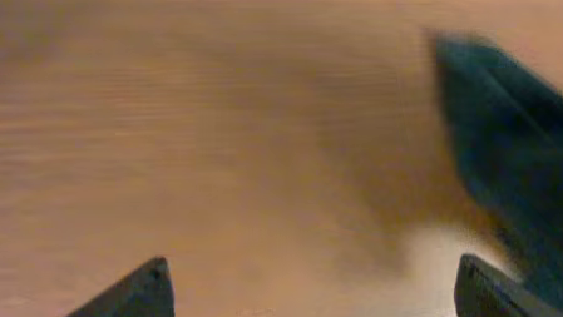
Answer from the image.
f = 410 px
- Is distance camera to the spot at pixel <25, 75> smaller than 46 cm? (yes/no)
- yes
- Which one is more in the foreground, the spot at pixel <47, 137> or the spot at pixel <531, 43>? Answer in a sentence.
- It's the spot at pixel <47, 137>.
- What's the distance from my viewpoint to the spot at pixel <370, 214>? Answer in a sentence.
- The camera is 26.9 cm from the spot at pixel <370, 214>.
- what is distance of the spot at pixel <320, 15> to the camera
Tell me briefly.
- 28.1 cm.
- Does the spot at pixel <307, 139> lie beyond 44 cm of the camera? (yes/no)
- no
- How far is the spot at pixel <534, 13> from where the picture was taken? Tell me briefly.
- Estimated at 31.0 cm.
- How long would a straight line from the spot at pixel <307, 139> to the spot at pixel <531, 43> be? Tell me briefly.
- Around 20.4 cm, point to point.
